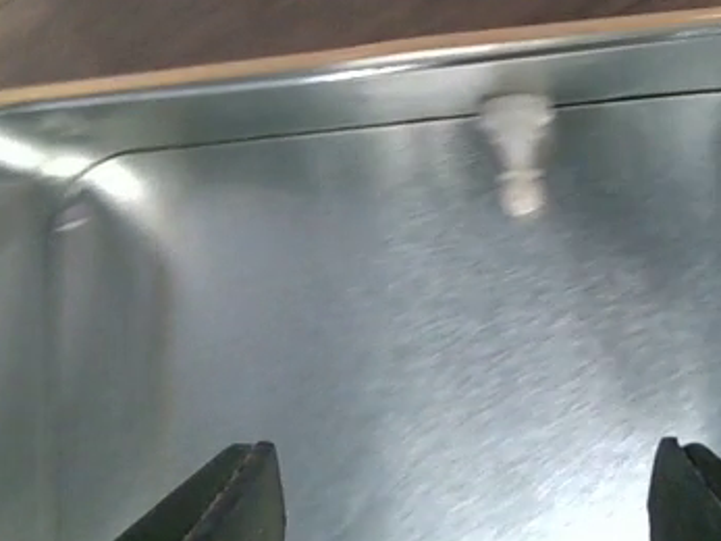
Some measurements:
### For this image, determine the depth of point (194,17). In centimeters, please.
Roughly 20.8 centimeters.

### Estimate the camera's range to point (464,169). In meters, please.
It's about 0.184 meters away.

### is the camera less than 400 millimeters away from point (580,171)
Yes.

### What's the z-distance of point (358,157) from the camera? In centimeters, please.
19.1 centimeters or so.

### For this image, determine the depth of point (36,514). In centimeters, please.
It's 20.6 centimeters away.

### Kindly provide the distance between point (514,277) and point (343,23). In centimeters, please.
Around 7.5 centimeters.

